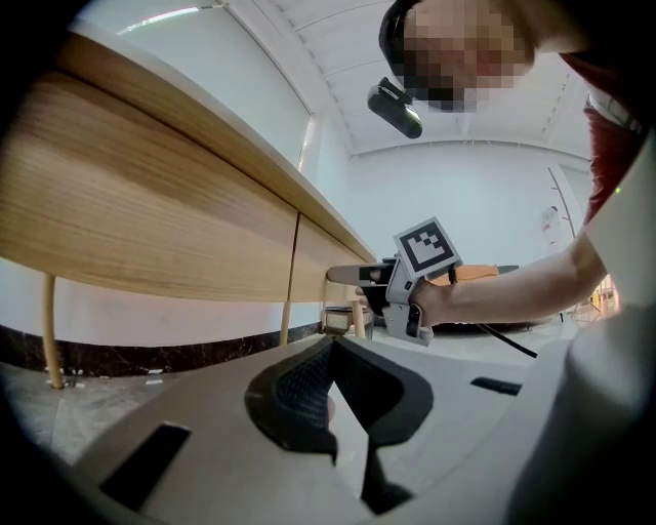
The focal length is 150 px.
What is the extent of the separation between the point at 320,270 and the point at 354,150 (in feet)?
9.55

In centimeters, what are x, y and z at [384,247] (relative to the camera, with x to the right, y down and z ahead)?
(71.9, -17.1, 194.9)

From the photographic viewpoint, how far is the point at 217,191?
0.10 m

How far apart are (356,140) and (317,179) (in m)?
1.83

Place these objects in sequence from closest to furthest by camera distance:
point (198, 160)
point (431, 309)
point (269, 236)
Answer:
point (198, 160) < point (269, 236) < point (431, 309)

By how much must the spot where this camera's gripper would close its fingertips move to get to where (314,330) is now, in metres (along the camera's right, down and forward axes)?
(-0.131, 0.501, 1.047)

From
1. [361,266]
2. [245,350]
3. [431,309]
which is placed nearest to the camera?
[431,309]

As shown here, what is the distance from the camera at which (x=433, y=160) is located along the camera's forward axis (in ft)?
6.24

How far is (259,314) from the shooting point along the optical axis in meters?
0.70

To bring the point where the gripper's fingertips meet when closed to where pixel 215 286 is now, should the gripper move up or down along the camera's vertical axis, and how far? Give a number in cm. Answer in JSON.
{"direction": "up", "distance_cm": 3.3}

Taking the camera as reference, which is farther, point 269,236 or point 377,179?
point 377,179

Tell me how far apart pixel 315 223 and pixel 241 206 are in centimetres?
11.9

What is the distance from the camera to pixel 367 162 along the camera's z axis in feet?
7.74

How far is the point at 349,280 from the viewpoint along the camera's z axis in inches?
9.15

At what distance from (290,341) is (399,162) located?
278.9cm

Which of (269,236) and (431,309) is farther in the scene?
(431,309)

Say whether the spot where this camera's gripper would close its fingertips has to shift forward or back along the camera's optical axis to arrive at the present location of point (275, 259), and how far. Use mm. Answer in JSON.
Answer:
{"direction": "forward", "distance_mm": 49}

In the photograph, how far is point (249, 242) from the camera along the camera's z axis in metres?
0.13

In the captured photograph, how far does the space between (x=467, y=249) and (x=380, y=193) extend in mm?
1414

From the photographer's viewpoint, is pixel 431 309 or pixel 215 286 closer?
pixel 215 286

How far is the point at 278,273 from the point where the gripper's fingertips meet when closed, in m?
0.09

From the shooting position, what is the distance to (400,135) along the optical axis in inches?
79.68

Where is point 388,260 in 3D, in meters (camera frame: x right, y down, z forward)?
(0.084, 0.000, 0.210)

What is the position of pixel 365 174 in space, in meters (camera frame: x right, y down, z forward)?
(0.584, -1.411, 2.316)

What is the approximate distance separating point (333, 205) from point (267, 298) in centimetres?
162.5

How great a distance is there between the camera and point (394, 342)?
0.96m

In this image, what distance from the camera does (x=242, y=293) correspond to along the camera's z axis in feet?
0.41
